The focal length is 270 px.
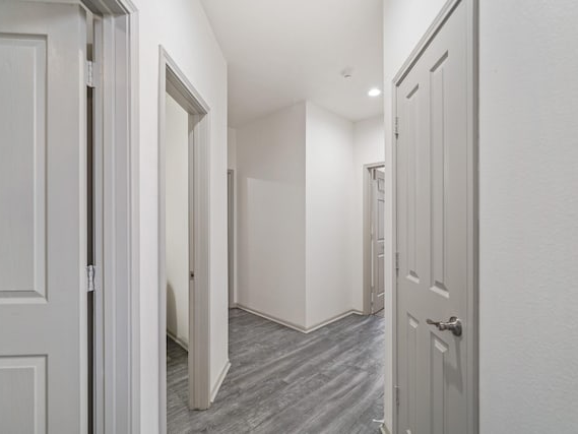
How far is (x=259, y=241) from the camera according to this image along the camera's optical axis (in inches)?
151

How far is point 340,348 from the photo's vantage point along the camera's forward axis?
281 centimetres

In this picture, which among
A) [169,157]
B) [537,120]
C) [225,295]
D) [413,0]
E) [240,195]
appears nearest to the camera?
[537,120]

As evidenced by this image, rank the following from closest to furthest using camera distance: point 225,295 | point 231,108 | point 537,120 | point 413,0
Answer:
point 537,120
point 413,0
point 225,295
point 231,108

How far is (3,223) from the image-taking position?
951 mm

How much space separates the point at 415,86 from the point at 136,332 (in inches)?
62.8

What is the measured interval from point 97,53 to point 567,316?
157cm

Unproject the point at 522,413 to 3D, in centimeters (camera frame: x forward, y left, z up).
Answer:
(62, -55, -46)

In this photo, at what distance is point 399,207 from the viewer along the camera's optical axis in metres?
1.47

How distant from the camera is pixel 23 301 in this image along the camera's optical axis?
95cm

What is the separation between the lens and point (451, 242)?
0.98 metres

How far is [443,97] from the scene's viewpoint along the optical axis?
3.41ft

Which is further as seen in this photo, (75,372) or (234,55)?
(234,55)

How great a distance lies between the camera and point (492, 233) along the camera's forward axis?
748 millimetres

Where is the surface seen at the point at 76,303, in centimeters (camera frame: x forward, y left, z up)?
(97, 74, -30)

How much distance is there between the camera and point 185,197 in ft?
8.89

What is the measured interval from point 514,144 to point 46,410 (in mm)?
1656

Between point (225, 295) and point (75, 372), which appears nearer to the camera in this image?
point (75, 372)

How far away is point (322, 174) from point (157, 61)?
2.43 metres

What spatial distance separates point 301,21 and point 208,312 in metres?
2.19

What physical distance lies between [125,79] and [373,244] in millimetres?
3466

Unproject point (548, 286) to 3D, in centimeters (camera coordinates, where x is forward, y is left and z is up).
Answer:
(56, -54, -15)

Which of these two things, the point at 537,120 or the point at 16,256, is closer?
the point at 537,120
